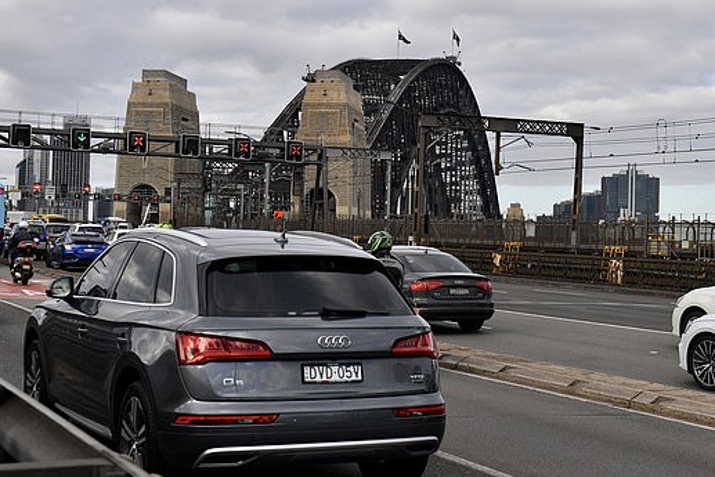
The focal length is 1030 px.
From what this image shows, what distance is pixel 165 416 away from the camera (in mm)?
5943

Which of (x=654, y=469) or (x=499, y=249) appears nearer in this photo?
(x=654, y=469)

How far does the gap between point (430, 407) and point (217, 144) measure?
57086mm

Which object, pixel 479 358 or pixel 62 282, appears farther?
pixel 479 358

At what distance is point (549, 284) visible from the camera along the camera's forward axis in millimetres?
41519

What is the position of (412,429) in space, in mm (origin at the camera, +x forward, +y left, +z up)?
(6285, -336, -1159)

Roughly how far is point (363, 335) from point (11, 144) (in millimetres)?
54366

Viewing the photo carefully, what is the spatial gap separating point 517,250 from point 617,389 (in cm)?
3925

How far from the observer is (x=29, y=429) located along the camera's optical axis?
4679 mm

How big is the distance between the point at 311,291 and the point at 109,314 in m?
1.54

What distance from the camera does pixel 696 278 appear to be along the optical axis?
119 ft

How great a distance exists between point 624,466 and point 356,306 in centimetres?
292

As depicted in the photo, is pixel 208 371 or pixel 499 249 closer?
pixel 208 371

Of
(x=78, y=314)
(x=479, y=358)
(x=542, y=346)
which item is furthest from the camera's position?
(x=542, y=346)

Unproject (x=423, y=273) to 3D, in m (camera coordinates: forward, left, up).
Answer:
(19.47, -1.25, -0.65)

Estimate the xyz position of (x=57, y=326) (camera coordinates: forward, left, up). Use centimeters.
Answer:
(805, 233, -69)

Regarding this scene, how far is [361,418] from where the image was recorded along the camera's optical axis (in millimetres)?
6095

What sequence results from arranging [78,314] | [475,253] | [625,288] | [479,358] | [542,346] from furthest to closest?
[475,253] → [625,288] → [542,346] → [479,358] → [78,314]

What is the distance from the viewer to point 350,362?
6.20 meters

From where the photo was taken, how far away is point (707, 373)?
12423mm

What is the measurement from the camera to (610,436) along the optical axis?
9.33m

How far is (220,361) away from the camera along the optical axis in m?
5.94

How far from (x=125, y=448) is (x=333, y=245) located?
6.41 feet
